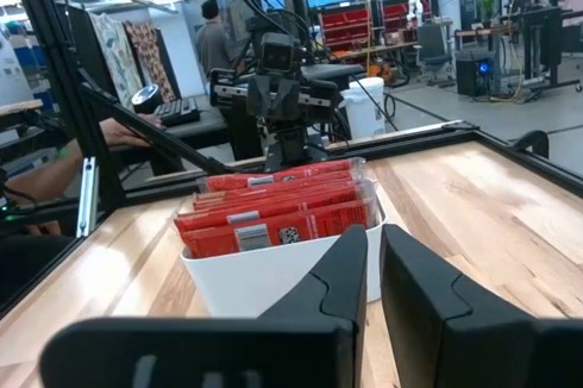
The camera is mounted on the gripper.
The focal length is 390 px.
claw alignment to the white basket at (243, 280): left by 101 millimeters, down by 163 millimeters
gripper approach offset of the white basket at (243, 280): 213 millimeters
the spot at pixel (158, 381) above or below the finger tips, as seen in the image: below
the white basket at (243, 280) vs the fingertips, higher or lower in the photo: lower
